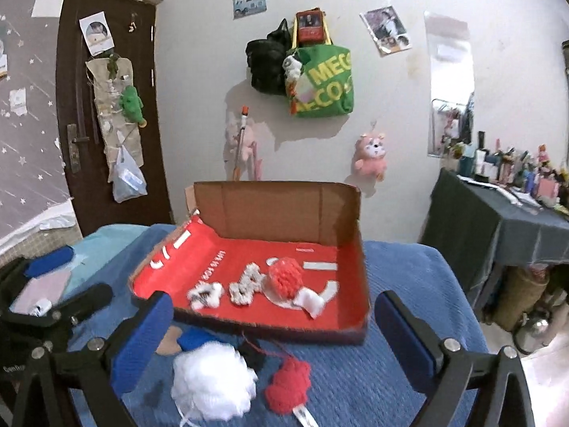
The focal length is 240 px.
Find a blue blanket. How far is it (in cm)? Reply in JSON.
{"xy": [364, 404], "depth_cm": 20.4}
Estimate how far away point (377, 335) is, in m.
0.29
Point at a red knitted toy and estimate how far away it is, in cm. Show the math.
Location: (284, 272)
Opposite edges: (275, 261), (297, 291)
Size in pixels = sqrt((297 - 275)^2 + (291 - 261)^2) = 37 px
True size: about 5.7 cm
Depth = focal length * true size / size in pixels = 240 * 5.7 / 37 = 37.0 cm
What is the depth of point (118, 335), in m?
0.07
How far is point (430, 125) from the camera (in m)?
1.05
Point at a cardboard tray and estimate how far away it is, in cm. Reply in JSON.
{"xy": [242, 224], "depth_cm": 53.7}
